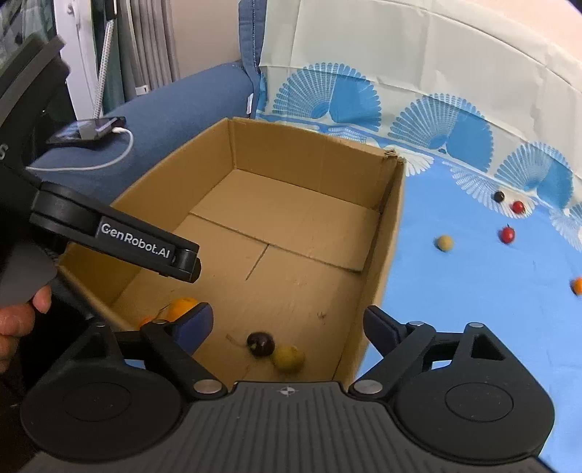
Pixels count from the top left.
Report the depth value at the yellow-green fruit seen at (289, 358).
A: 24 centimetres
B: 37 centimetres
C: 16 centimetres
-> A
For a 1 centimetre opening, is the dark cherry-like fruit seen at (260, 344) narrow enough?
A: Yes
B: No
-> B
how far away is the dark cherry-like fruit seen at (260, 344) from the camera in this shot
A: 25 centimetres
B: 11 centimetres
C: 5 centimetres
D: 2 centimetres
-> A
